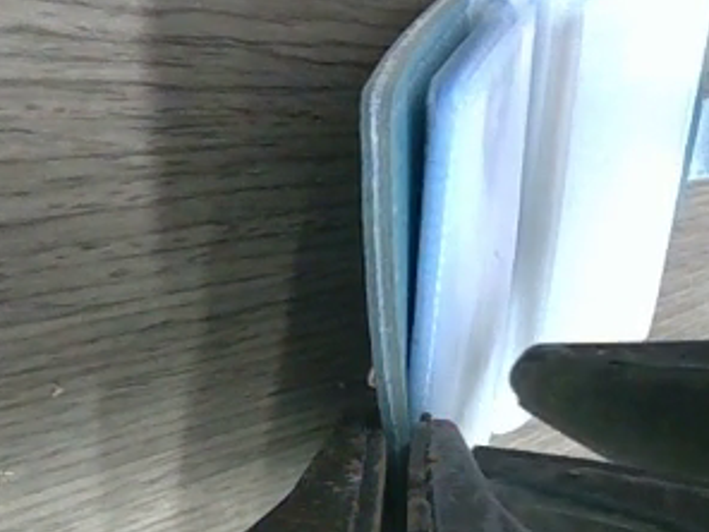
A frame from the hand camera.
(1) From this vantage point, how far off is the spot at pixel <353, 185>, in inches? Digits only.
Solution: 6.9
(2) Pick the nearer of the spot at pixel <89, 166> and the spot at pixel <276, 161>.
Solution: spot at pixel <89, 166>
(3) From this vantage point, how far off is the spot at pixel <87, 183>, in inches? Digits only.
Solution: 5.3
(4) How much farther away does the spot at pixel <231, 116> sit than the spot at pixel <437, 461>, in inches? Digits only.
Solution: 1.4
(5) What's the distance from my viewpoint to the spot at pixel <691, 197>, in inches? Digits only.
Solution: 10.8
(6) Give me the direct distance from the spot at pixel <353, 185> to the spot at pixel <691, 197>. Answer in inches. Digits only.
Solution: 5.3
